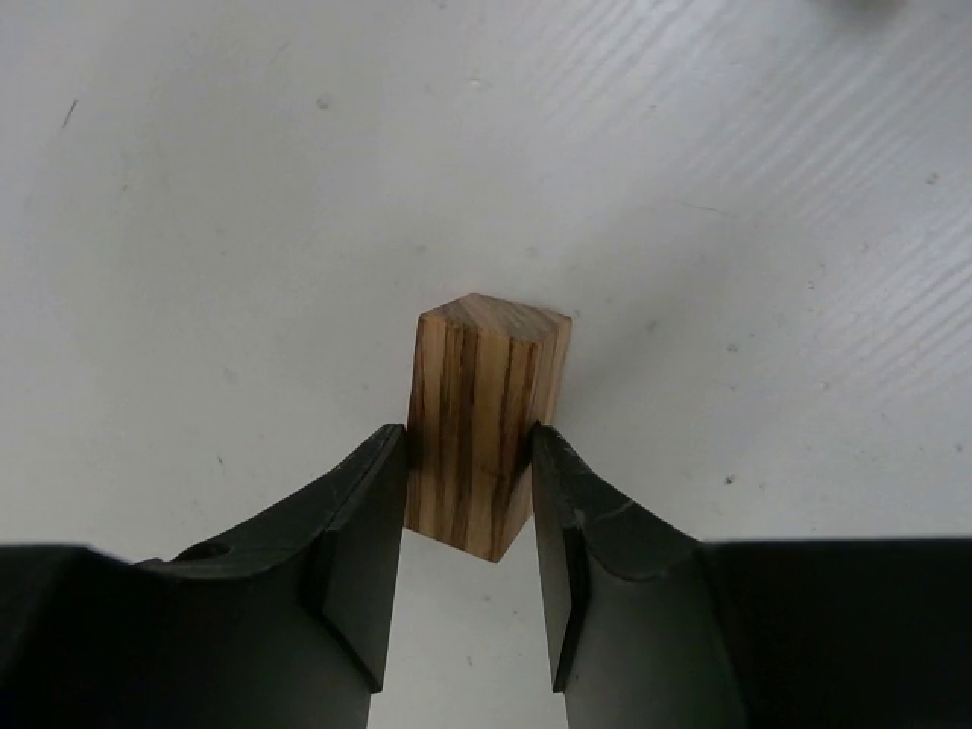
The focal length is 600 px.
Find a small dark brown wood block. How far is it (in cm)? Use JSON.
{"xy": [491, 356], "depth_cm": 13.4}
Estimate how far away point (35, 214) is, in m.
0.185
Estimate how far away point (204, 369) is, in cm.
19.0
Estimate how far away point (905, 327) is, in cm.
13.8
